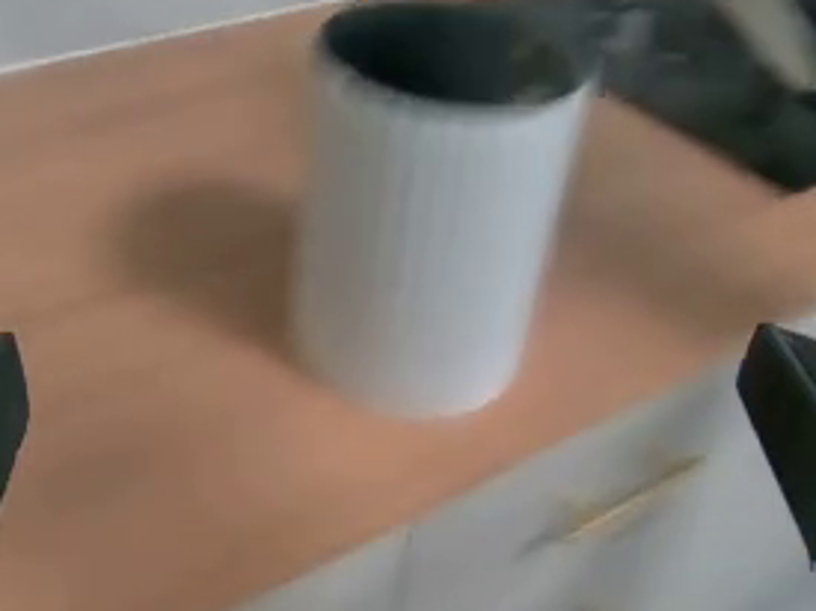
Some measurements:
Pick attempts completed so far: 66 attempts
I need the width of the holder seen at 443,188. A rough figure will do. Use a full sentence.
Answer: Edge to edge, the holder seen at 443,188 spans 129 mm.
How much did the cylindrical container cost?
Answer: Can't tell from the photo
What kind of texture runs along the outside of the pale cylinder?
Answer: Fine vertical ridges or lines
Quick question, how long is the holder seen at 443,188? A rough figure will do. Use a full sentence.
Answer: The estimate for the length of the holder seen at 443,188 is 228 mm.
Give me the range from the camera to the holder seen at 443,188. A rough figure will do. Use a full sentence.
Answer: The camera is separated from the holder seen at 443,188 by 463 mm.
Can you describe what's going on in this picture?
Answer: A blurry view shows a white, open-topped cylindrical container with a dark interior standing on a brown wood-like countertop, above pale cabinet fronts with a gold-coloured handle.
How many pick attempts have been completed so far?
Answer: So far, 66 attempts have been completed.
